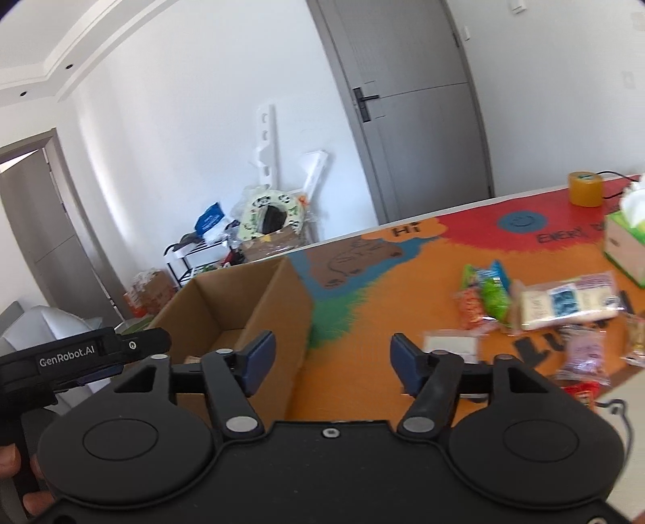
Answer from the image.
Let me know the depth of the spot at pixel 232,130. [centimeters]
It's about 179.0cm away.
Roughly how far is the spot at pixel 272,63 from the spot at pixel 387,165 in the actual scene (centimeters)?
~100.6cm
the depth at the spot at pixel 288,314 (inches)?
Approximately 11.8in.
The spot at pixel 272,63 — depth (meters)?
1.566m, roughly.
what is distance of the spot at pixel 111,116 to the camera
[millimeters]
The spot at pixel 111,116 sits about 1729mm away.
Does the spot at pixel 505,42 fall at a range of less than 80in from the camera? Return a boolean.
true
